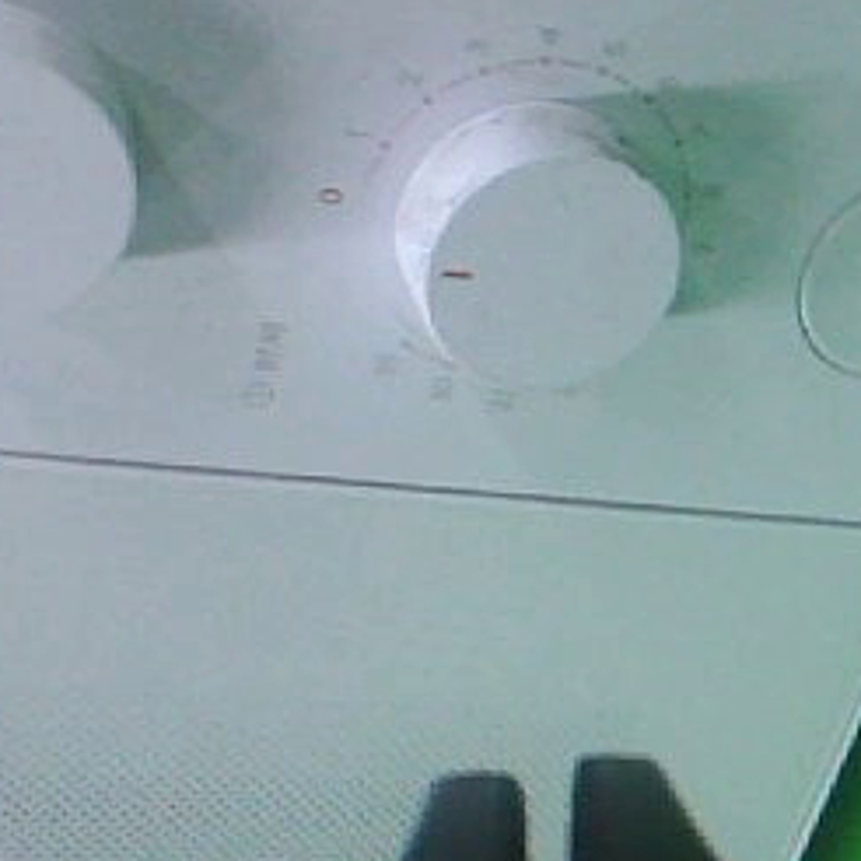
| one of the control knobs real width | 3.5cm |
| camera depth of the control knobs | 22.8cm |
